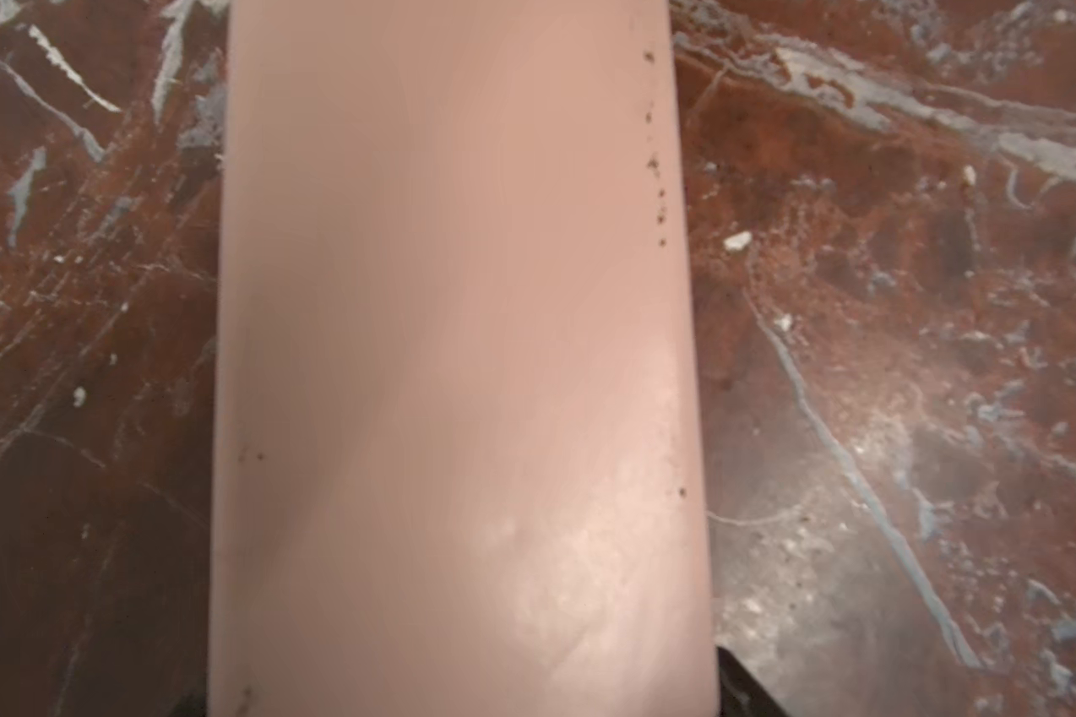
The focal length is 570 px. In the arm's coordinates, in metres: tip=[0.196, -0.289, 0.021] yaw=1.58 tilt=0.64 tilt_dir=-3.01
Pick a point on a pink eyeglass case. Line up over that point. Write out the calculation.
Pink eyeglass case: pixel (458, 294)
Where the gripper would land: (478, 680)
Error right in the image ≈ 0.000 m
Error up in the image ≈ 0.056 m
Image right, in the arm's axes = (cos(yaw), sin(yaw)) = (cos(1.58), sin(1.58)) = (-0.009, 1.000)
Image up, in the arm's axes = (-sin(yaw), cos(yaw)) = (-1.000, -0.009)
Move = error right × image right + error up × image up = 0.000 × (-0.009, 1.000) + 0.056 × (-1.000, -0.009) = (-0.056, -0.001) m
Target = tip + move = (0.196, -0.289) + (-0.056, -0.001) = (0.140, -0.290) m
Length of the move = √((-0.056)² + (-0.001)²) = 0.056 m
Lined up before the move (within 0.02 m)? 0.056 ≥ 0.02, so no
